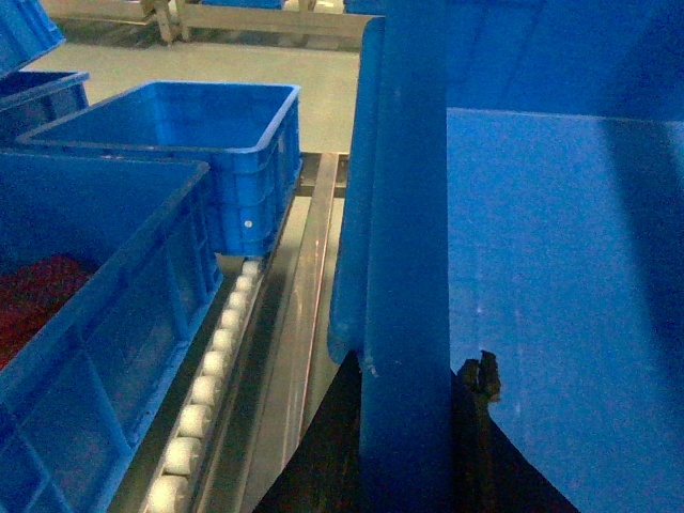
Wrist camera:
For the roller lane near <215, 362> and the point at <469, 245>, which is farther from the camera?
My answer is the roller lane near <215, 362>.

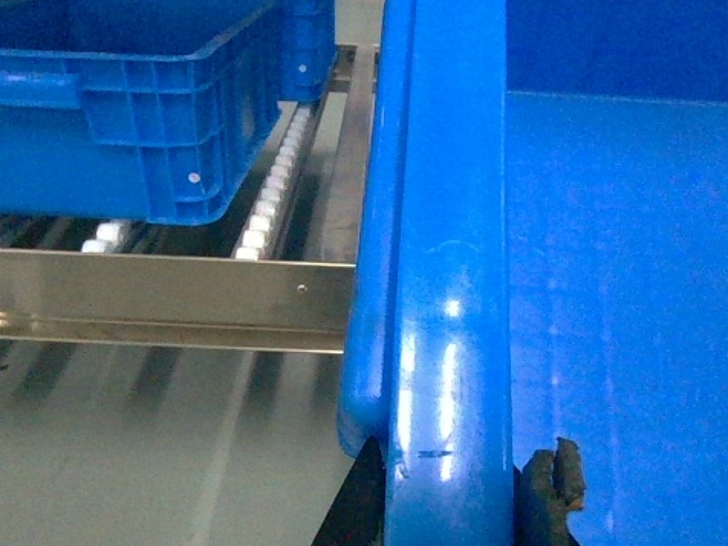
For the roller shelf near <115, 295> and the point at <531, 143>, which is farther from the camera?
My answer is the roller shelf near <115, 295>.

